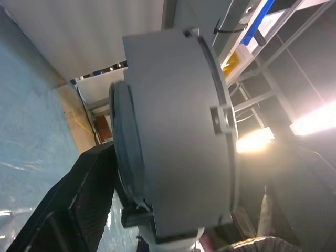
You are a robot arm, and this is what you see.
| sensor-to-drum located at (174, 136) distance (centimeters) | 6.7 |
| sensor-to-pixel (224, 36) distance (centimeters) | 40.0 |
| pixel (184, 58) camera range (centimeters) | 7.7 |
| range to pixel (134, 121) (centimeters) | 7.1 |
